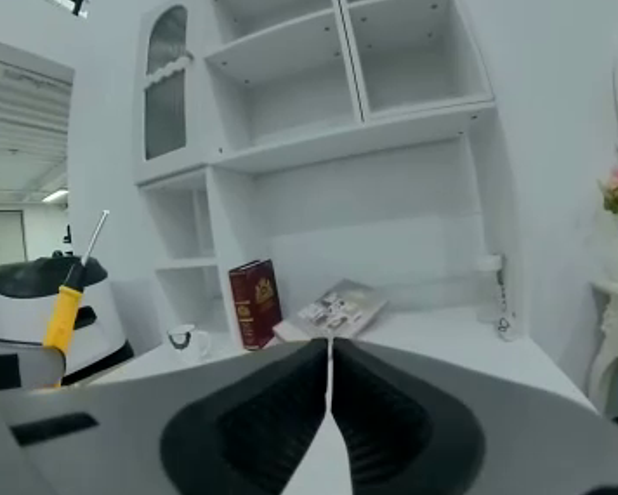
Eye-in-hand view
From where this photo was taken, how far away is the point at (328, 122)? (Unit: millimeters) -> about 778mm
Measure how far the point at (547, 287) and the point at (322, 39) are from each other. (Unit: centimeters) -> about 102.6cm
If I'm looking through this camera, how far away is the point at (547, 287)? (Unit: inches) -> about 25.3in
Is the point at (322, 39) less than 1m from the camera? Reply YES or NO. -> YES
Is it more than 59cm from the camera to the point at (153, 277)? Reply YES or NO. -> YES
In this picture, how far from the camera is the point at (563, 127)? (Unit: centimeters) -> about 54.6cm
